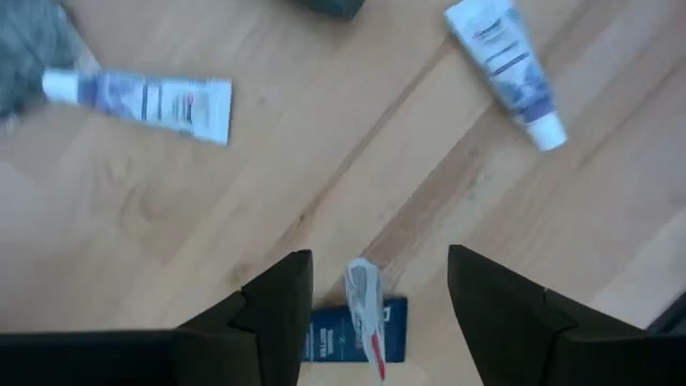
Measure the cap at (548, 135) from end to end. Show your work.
True size ≈ 2.1 cm
Edge pixels: (539, 117), (555, 148)
Size in pixels = √((555 - 539)² + (148 - 117)²) = 35 px
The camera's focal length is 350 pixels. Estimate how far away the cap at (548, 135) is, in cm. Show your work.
Distance from the camera = focal length · true size / size in pixels = 350 · 2.1 / 35 = 21.0 cm
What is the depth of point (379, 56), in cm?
21.1
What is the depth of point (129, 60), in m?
0.210
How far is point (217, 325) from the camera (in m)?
0.061
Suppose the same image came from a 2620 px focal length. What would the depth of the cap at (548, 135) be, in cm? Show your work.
Distance from the camera = focal length · true size / size in pixels = 2620 · 2.1 / 35 = 157.2 cm
